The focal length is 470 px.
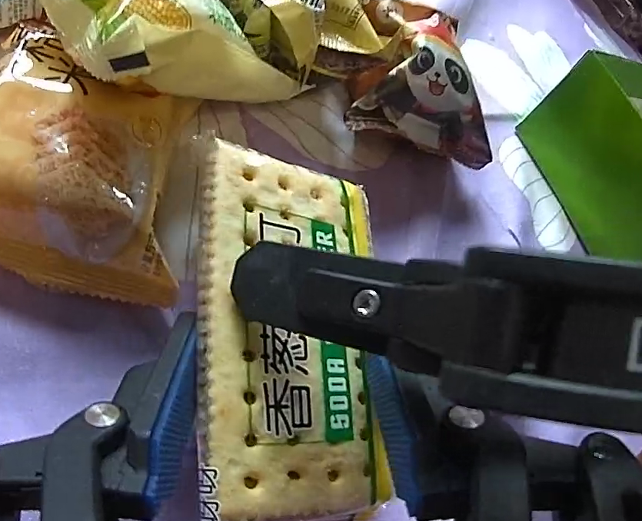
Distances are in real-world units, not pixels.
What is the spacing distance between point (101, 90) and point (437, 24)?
5.35 inches

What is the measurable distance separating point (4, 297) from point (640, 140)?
0.889 ft

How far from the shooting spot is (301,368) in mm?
113

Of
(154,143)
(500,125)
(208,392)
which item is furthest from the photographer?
(500,125)

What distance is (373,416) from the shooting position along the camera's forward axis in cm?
11.8

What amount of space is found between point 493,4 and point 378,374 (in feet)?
1.174

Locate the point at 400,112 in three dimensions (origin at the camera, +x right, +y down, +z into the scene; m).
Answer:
(0.031, -0.056, 0.173)

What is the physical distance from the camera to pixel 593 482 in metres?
0.064

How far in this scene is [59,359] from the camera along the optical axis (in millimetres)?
111

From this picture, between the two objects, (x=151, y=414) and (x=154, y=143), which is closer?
(x=151, y=414)

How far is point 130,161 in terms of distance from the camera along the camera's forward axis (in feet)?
0.392

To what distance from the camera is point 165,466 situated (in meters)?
0.076

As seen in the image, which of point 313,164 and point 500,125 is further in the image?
point 500,125

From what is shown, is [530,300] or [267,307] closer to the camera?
[530,300]

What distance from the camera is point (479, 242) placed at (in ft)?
0.652

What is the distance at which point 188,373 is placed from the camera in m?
0.098

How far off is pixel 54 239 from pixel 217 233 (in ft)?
0.144

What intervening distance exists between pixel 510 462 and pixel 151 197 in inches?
4.13

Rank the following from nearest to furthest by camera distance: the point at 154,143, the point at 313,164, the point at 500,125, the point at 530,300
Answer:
the point at 530,300, the point at 154,143, the point at 313,164, the point at 500,125

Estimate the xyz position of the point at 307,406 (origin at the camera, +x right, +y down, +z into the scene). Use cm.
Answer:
(-0.3, 3.5, 11.0)

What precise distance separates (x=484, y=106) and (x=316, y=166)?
0.134 m

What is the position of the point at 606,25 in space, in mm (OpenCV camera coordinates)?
(456, -350, 573)

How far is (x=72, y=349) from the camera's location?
11.4cm
